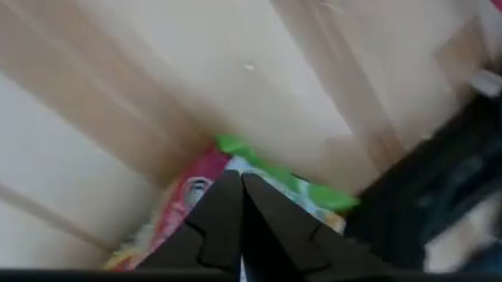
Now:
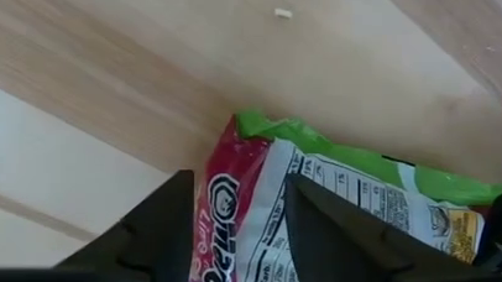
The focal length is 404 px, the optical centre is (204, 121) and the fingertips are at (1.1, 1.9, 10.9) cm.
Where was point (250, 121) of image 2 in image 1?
[225, 143]
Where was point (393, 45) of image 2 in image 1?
[308, 98]
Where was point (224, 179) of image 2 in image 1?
[201, 181]
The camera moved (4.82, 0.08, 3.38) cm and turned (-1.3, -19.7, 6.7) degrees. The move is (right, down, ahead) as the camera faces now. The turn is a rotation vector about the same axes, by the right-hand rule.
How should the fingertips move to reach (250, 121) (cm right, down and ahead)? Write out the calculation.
Same point in image 1: (225, 143)
Lens distortion: small
With the camera's turn undone = (225, 143) rotated by (1.3, 19.7, -6.7) degrees = (375, 124)
Shift in x = 375 - 250 = 125 px
Pixels from centre = 375 - 204 = 171 px
Depth = (focal length * move right - pixels from centre * move ahead) / shift = (404 * 4.82 - 171 * 3.38) / 125 = (1947.28 - 577.98) / 125 = 1369.3 / 125 = 11.0 cm
Right of the camera = (x - centre x) * depth / focal length = (250 - 204) * 11.0 / 404 = 1.3 cm
Down from the camera = (y - centre y) * depth / focal length = (121 - 121) * 11.0 / 404 = 0.0 cm
Offset = (right, down, depth) - fingertips = (1.3, 0.0, 11.0) - (1.1, 1.9, 10.9) = (0.2, -1.9, 0.1) cm
Between the fingers? maybe
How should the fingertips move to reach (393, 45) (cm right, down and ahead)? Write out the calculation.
Same point in image 1: (308, 98)
Lens distortion: small
With the camera's turn undone = (308, 98) rotated by (1.3, 19.7, -6.7) degrees = (473, 61)
Shift in x = 473 - 393 = 80 px
Pixels from centre = 473 - 204 = 269 px
Depth = (focal length * move right - pixels from centre * move ahead) / shift = (404 * 4.82 - 269 * 3.38) / 80 = (1947.28 - 909.22) / 80 = 1038.06 / 80 = 13.0 cm
Right of the camera = (x - centre x) * depth / focal length = (393 - 204) * 13.0 / 404 = 6.1 cm
Down from the camera = (y - centre y) * depth / focal length = (45 - 121) * 13.0 / 404 = -2.4 cm
Offset = (right, down, depth) - fingertips = (6.1, -2.4, 13.0) - (1.1, 1.9, 10.9) = (5.0, -4.3, 2.1) cm
Between the fingers? no
